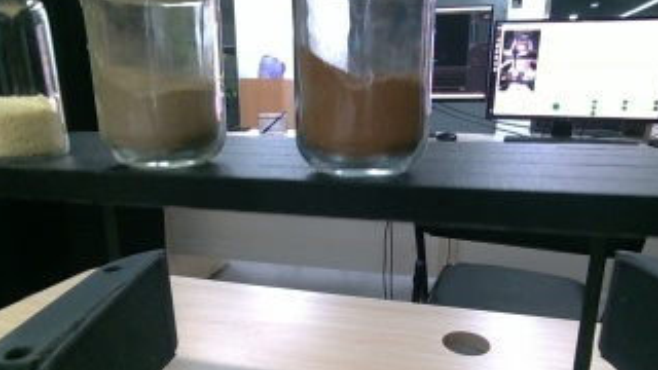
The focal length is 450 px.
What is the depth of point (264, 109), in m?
4.490
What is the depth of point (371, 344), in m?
0.474
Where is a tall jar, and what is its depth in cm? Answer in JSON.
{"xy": [364, 29], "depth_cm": 16.5}
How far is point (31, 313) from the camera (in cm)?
53.7
